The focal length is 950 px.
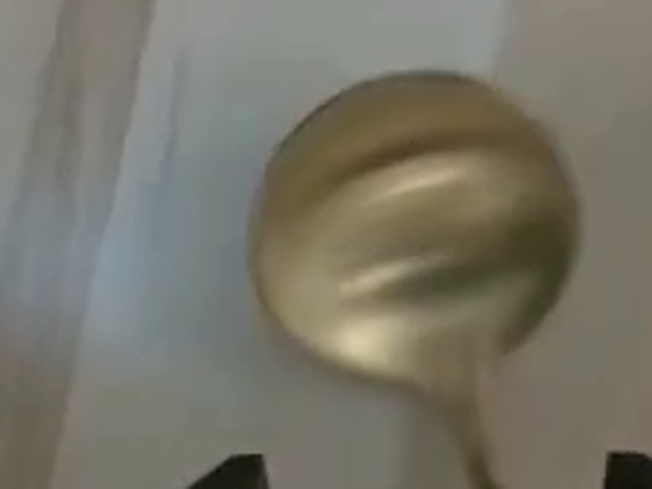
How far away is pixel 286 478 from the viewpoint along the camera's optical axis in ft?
0.413

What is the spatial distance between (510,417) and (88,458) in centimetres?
5.7

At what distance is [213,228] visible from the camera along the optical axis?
4.99 inches

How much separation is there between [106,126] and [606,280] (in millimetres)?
70

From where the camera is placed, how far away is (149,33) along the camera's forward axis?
5.01 inches

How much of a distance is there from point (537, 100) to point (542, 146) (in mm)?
10

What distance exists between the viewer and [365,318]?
0.382ft

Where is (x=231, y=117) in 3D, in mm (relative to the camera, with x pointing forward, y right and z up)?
(127, -12, 16)

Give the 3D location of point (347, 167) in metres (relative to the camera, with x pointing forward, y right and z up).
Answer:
(0.115, 0.003, 0.009)

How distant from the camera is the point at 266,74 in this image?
12.7cm

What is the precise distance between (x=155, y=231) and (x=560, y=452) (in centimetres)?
6.2

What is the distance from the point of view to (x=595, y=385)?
0.126 m

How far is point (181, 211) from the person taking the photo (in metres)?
0.127

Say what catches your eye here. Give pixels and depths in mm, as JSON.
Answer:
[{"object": "gold spoon", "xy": [417, 234], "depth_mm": 115}]

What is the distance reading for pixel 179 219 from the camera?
0.416 feet
